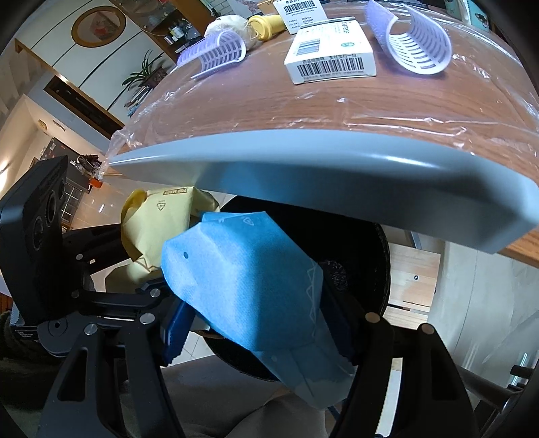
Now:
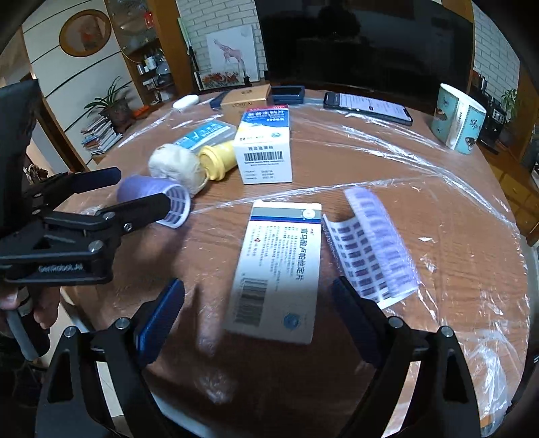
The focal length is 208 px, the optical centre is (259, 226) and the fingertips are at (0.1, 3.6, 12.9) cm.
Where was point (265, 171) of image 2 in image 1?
[305, 18]
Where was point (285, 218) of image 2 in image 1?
[326, 22]
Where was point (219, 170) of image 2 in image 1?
[267, 29]
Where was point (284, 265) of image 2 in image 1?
[332, 31]
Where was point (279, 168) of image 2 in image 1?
[315, 14]
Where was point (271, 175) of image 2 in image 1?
[310, 20]
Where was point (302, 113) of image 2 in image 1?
[330, 6]
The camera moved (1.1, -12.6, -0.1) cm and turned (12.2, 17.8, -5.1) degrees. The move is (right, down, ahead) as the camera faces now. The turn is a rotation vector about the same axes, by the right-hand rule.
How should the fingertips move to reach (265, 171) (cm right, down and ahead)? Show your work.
Match in image 1: (305, 18)
Lens distortion: too large to triangulate
Depth ~ 17.3 cm
Right of the camera = (x - centre x) * depth / focal length = (265 - 259) * 17.3 / 208 = 0.5 cm
Down from the camera = (y - centre y) * depth / focal length = (171 - 226) * 17.3 / 208 = -4.6 cm
From the fingertips = (right, down, depth) - fingertips = (0.5, -4.6, 17.3) - (0.1, 3.6, 12.9) = (0.4, -8.2, 4.4) cm
Between the fingers? no
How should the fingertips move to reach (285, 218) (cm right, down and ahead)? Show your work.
Match in image 1: (326, 22)
Lens distortion: too large to triangulate
Depth ~ 14.1 cm
Right of the camera = (x - centre x) * depth / focal length = (285 - 259) * 14.1 / 208 = 1.8 cm
Down from the camera = (y - centre y) * depth / focal length = (218 - 226) * 14.1 / 208 = -0.5 cm
From the fingertips = (right, down, depth) - fingertips = (1.8, -0.5, 14.1) - (0.1, 3.6, 12.9) = (1.7, -4.1, 1.2) cm
Between the fingers? no
